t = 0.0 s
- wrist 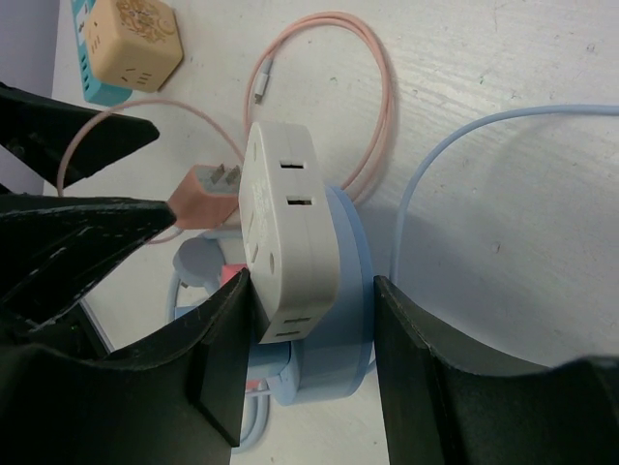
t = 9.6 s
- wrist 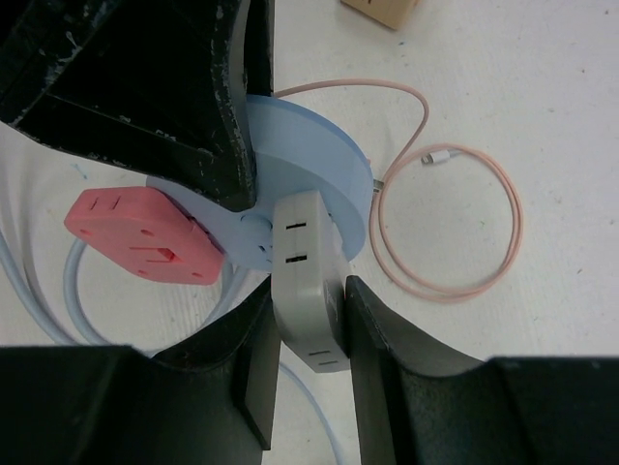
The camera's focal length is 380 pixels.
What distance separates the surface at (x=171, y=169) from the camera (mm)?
129
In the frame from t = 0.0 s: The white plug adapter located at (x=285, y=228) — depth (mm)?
99
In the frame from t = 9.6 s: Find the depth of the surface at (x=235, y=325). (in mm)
93
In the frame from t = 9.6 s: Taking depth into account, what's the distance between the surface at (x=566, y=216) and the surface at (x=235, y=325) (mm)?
311
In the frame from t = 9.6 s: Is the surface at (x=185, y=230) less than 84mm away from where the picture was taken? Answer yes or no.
No.
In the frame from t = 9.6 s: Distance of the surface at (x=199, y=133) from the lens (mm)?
112
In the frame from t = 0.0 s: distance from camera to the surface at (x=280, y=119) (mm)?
254
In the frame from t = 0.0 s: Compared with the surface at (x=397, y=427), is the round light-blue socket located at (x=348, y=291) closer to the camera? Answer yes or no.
No.
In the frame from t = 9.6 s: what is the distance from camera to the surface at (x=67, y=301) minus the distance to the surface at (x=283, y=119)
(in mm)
137
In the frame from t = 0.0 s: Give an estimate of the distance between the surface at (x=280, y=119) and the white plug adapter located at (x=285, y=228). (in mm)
174
